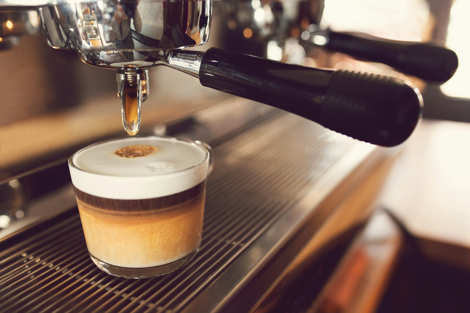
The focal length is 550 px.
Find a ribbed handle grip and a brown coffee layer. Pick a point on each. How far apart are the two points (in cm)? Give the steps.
Ribbed handle grip: pixel (319, 95), depth ≈ 29.6 cm
Brown coffee layer: pixel (141, 201), depth ≈ 30.6 cm
Gap across the image ≈ 11.4 cm
Depth gap = 30.6 - 29.6 = 1.0 cm
Total distance = sqrt(gap across the image^2 + depth gap^2) = sqrt(11.4^2 + 1.0^2) = 11.4 cm
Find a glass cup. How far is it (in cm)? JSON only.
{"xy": [142, 202], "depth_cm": 30.7}
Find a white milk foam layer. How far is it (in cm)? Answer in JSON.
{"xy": [139, 170], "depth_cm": 31.3}
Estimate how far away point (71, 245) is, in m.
0.37
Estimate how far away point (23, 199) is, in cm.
38.9
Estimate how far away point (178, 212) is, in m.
0.32
